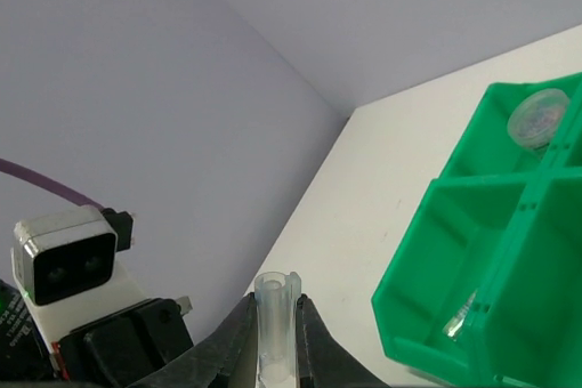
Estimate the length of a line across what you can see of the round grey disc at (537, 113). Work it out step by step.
Real span ≈ 6.5 cm
Opposite edges: (520, 147), (551, 88)
Span in pixels = sqrt((551 - 520)^2 + (147 - 88)^2) = 67 px
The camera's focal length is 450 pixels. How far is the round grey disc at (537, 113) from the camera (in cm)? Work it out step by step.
Distance from the camera = focal length * real span / span in pixels = 450 * 6.5 / 67 = 43.7 cm
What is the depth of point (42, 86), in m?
0.71
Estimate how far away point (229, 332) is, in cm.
10.9
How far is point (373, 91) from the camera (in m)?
0.88
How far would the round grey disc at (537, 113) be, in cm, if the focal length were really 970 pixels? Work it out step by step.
Distance from the camera = focal length * real span / span in pixels = 970 * 6.5 / 67 = 94.1 cm
